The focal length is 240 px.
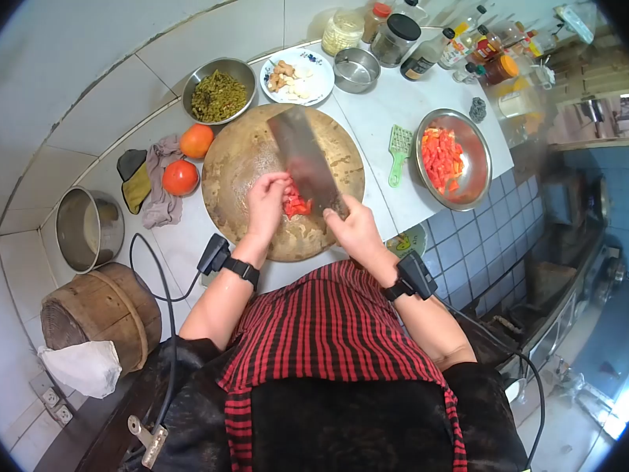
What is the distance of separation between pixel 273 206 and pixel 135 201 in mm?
428

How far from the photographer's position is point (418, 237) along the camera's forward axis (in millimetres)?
1213

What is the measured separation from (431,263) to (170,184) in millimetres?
1535

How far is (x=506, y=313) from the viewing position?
1.688m

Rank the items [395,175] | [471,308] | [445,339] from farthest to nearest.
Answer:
[471,308]
[395,175]
[445,339]

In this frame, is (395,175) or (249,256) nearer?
(249,256)

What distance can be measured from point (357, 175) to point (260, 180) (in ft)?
0.781

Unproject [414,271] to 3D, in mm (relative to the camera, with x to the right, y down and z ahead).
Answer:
(142, 50, 320)

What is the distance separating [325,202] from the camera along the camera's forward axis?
1.328 feet

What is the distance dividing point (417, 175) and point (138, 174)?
2.500ft

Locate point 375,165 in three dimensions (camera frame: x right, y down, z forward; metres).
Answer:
(0.158, -0.182, 0.600)

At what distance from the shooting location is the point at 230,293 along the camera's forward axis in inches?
13.83

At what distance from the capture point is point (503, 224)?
5.130ft

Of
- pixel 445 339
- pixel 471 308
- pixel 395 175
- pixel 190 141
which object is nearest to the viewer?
pixel 445 339

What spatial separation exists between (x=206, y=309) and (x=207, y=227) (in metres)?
0.280

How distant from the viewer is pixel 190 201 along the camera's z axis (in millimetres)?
560

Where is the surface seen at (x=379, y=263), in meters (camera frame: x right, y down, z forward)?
(0.099, 0.041, 0.360)

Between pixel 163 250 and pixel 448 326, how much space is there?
2.238ft

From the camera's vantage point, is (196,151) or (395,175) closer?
(196,151)

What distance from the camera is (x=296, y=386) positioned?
0.175 meters

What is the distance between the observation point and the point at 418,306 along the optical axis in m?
0.334

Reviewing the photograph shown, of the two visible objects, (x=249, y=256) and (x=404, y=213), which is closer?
(x=249, y=256)

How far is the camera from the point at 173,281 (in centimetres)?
57.2
